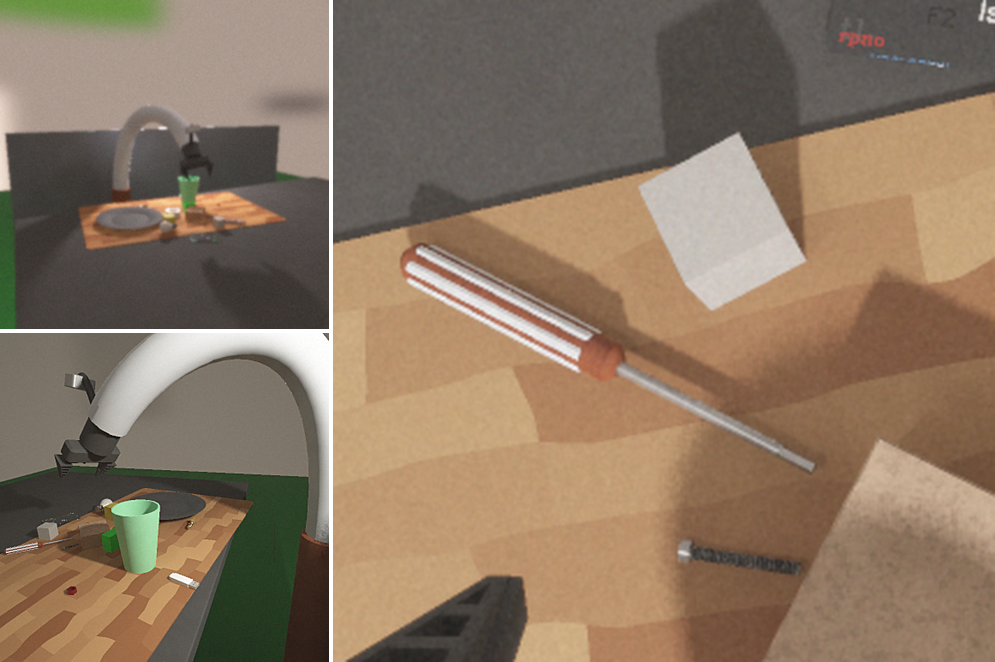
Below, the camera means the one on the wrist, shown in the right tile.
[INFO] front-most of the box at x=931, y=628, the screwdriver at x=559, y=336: the box
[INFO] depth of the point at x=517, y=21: 357 mm
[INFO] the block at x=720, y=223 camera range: 292 mm
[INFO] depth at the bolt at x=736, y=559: 298 mm
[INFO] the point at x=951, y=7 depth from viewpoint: 318 mm
